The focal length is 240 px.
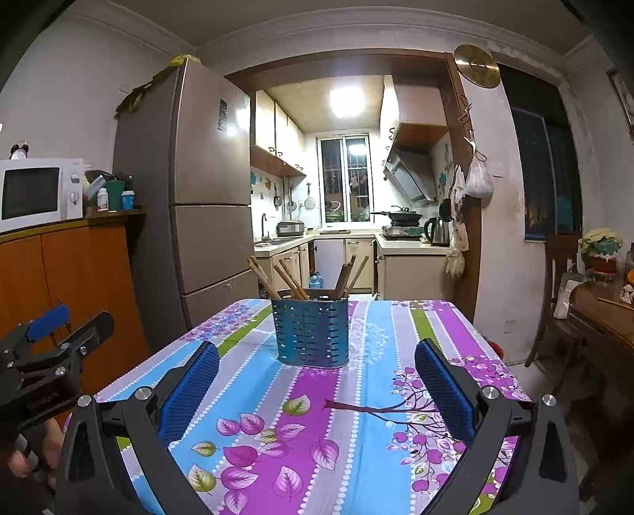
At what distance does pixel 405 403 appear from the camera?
317mm

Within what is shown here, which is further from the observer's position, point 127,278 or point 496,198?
point 496,198

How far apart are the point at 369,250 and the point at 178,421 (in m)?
2.987

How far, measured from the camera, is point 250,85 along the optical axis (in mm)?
1384

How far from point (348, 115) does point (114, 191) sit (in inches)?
109.35

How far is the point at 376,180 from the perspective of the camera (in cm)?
326.4

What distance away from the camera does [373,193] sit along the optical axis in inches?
130.85

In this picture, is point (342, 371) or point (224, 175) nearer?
point (342, 371)

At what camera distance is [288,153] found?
253.9 centimetres

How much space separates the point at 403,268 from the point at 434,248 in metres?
0.250

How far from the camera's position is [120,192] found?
716 millimetres

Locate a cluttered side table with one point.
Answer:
(606, 313)

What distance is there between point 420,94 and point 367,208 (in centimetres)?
219.8

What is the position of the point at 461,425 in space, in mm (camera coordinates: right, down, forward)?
(52, 55, 63)

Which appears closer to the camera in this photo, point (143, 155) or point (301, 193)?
point (143, 155)

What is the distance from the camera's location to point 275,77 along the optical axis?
1304 mm

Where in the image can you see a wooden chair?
(555, 289)

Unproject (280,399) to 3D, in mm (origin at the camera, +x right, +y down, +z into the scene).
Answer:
(-58, 210, 357)

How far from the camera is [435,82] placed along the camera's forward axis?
121.8 cm
